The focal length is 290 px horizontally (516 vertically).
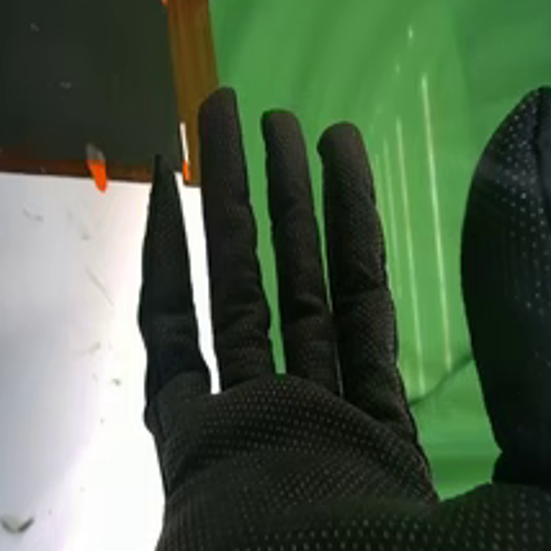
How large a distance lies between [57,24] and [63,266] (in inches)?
3.83

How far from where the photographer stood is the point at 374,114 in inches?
47.02

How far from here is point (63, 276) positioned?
187 millimetres

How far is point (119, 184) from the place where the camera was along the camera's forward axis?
0.237 m

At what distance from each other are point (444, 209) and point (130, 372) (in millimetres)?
1239

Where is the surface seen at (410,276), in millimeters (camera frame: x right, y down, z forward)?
(558, 3, 1204)

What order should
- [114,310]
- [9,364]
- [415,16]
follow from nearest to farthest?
[9,364] → [114,310] → [415,16]

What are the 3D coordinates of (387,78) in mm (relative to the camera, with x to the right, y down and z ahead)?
(442, -438, 1148)

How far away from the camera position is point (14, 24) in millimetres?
174

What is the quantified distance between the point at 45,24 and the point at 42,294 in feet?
0.339

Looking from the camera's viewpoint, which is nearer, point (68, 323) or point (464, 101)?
point (68, 323)

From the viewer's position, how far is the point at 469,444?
3.858 feet

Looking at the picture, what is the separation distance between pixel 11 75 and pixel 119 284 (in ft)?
0.319

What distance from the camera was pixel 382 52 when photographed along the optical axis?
44.58 inches

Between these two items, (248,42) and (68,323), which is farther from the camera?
(248,42)

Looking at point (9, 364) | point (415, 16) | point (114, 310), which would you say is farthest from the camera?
point (415, 16)

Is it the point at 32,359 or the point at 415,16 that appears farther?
the point at 415,16

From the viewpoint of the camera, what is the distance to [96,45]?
23.1 cm

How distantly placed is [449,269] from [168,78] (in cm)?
118.2

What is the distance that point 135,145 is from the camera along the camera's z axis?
260 millimetres

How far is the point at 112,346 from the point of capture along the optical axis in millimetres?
217

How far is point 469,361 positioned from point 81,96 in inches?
53.30

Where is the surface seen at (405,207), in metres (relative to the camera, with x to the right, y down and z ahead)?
(0.532, -0.157, 1.193)
